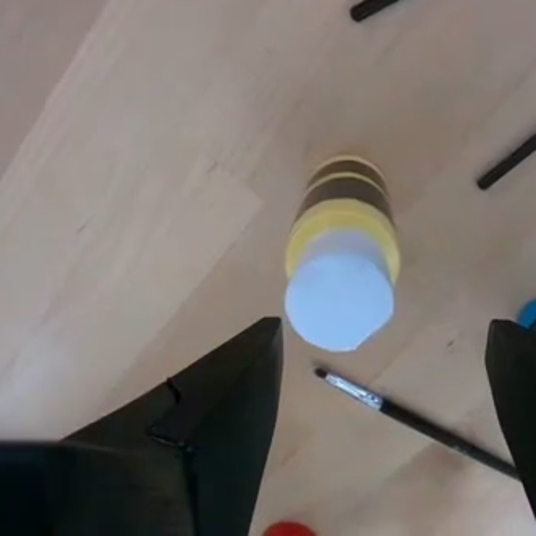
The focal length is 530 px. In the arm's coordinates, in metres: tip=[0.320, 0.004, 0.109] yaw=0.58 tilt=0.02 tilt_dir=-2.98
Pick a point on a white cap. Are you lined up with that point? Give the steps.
White cap: pixel (339, 300)
Going straight down, the gripper lands at: (378, 303)
Offset right in the image ≈ -0.010 m
Offset up in the image ≈ 0.001 m
Image right, in the arm's axes = (cos(yaw), sin(yaw)) = (cos(0.58), sin(0.58)) = (0.836, 0.548)
Image up, in the arm's axes = (-sin(yaw), cos(yaw)) = (-0.548, 0.836)
Move = offset right × image right + offset up × image up = -0.010 × (0.836, 0.548) + 0.001 × (-0.548, 0.836) = (-0.009, -0.005) m
Target = tip + move = (0.320, 0.004) + (-0.009, -0.005) = (0.311, -0.001) m
Length of the move = √((-0.009)² + (-0.005)²) = 0.010 m
Lined up (within 0.02 m)? 0.010 < 0.02, so yes
